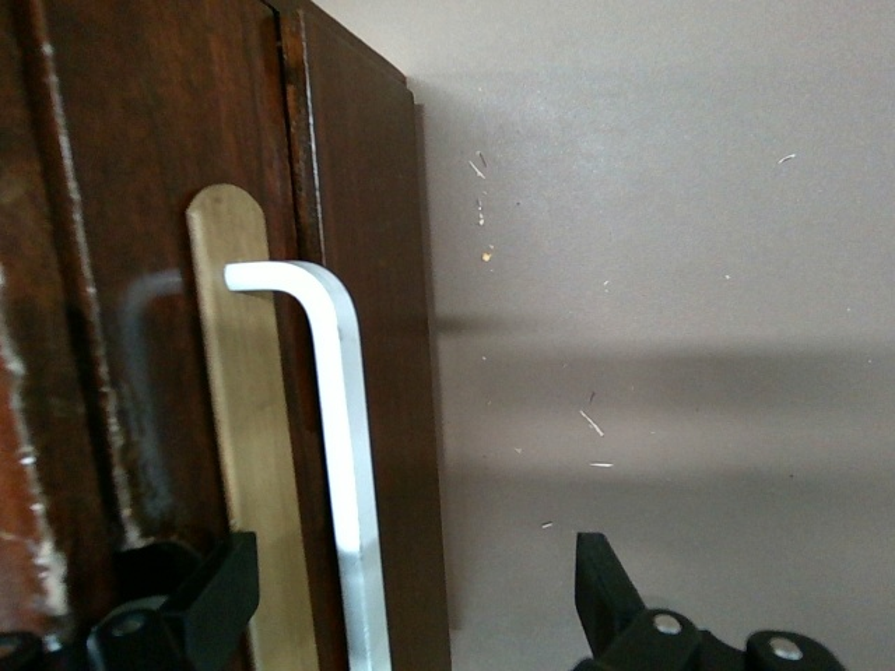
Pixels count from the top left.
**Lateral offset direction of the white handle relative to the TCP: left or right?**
Left

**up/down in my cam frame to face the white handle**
Up

